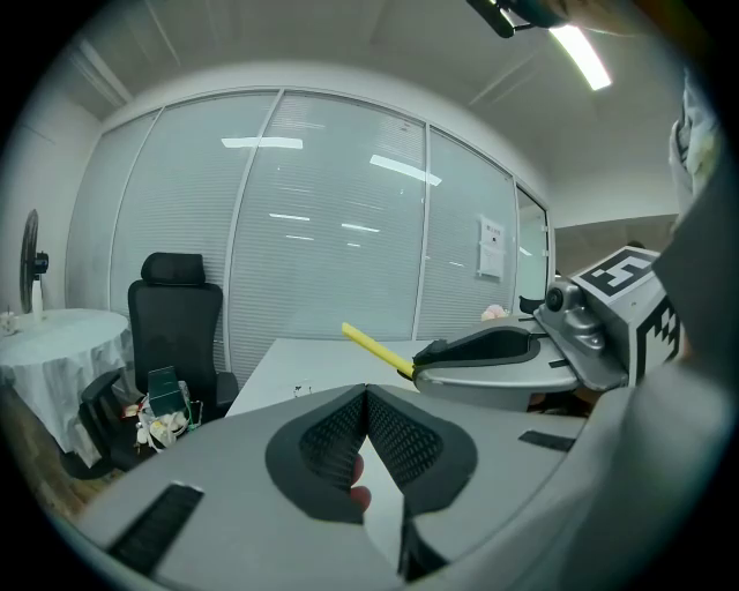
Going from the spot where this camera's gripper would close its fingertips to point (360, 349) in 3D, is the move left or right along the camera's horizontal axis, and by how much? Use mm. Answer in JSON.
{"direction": "left", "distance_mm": 55}

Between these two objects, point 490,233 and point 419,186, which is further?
point 490,233

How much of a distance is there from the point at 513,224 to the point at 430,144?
1075 mm

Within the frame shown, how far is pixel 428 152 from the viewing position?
3.317 ft

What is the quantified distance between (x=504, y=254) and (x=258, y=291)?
1.86 metres

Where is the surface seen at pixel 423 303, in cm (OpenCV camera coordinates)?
(33.8, 4.9, 108.8)

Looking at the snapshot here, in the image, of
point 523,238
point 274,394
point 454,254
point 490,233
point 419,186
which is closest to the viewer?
point 274,394

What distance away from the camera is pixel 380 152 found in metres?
0.93

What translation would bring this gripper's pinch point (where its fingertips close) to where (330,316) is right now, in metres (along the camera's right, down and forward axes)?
(-0.224, 0.065, 0.827)

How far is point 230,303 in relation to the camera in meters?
0.79

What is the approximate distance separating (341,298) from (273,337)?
0.43 m

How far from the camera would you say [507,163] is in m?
1.30

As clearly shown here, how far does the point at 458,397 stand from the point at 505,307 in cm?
172.7

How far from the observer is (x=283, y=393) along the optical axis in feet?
1.39

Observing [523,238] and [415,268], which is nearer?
[415,268]

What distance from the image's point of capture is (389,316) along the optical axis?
1030 millimetres

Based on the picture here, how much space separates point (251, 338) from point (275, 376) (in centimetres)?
48.4

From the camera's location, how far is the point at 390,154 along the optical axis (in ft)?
3.10

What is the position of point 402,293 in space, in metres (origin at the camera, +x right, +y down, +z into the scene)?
(0.194, -0.009, 1.039)

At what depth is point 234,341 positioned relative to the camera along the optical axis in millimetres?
809

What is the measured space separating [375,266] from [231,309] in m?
0.84

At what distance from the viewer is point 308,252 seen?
879mm

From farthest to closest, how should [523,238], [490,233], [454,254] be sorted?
[523,238], [490,233], [454,254]

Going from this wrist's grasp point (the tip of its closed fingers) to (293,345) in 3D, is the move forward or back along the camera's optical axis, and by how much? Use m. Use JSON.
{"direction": "forward", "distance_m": 0.664}

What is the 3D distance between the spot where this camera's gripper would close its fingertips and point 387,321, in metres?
0.93

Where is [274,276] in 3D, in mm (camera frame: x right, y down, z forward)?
(-502, -99, 843)

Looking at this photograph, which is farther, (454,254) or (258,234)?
(454,254)
